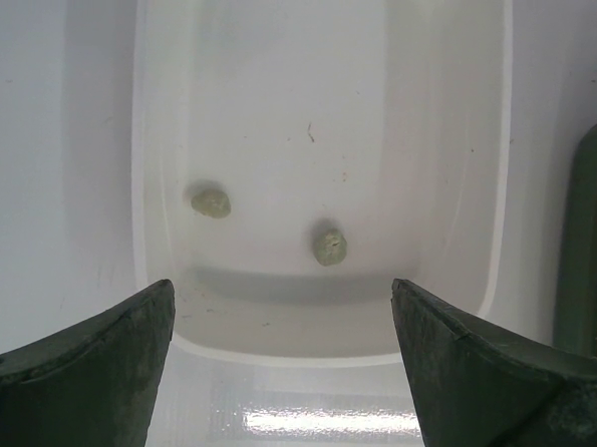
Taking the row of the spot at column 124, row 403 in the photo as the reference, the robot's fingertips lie above it.
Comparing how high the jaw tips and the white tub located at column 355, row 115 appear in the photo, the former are lower.
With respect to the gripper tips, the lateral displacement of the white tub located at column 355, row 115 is 7 centimetres right.
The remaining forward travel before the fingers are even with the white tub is 24 centimetres.
